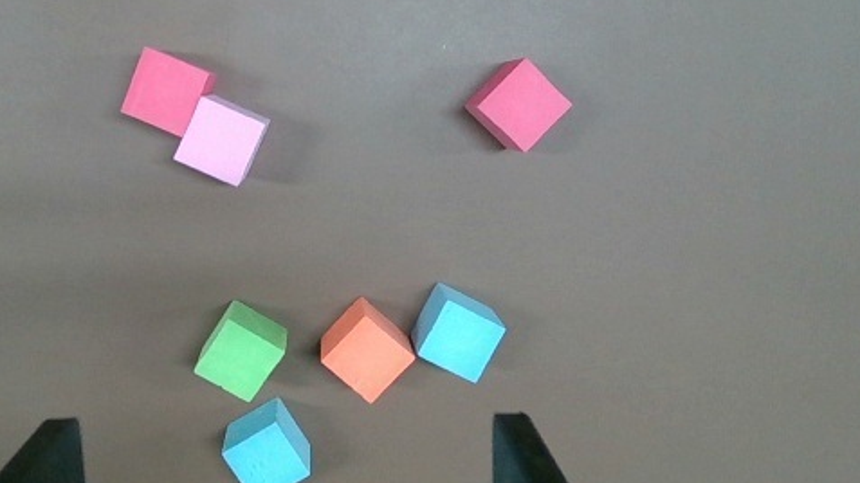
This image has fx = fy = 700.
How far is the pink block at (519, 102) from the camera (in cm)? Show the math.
Actual span ≈ 6.4 cm
Opposite edges: (490, 132), (544, 78)
Apparent span = √((544 - 490)² + (132 - 78)²) = 76 px
Depth = focal length · actual span / apparent span = 700 · 6.4 / 76 = 58.9 cm
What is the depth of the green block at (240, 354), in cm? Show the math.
Actual span ≈ 7.3 cm
Opposite edges: (222, 387), (264, 315)
Apparent span = √((264 - 222)² + (387 - 315)²) = 83 px
Depth = focal length · actual span / apparent span = 700 · 7.3 / 83 = 61.6 cm
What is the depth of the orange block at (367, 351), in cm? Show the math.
Actual span ≈ 7.3 cm
Opposite edges: (336, 323), (396, 378)
Apparent span = √((396 - 336)² + (378 - 323)²) = 81 px
Depth = focal length · actual span / apparent span = 700 · 7.3 / 81 = 63.1 cm
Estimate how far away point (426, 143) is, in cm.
65.9
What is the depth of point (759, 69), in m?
0.656
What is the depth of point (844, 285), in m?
0.683
